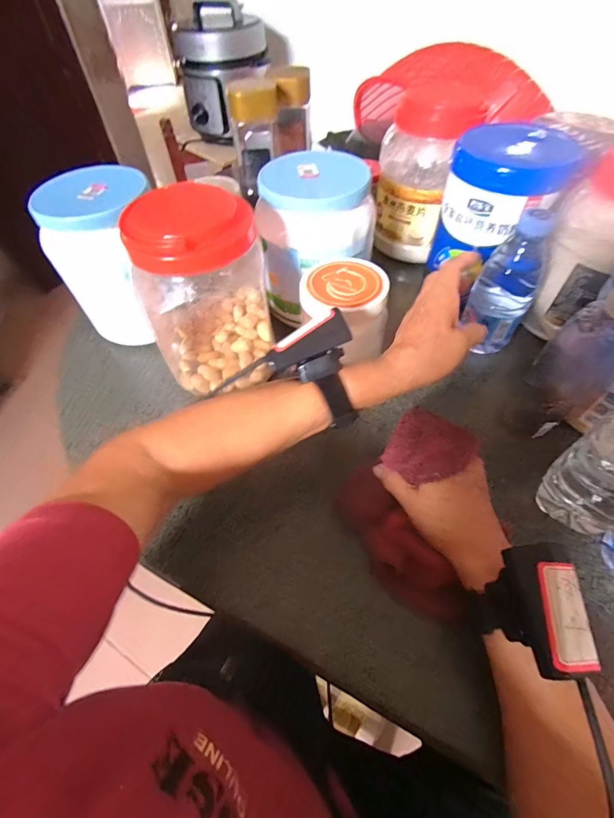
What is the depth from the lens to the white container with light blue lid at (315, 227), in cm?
43.8
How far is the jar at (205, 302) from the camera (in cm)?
38.7
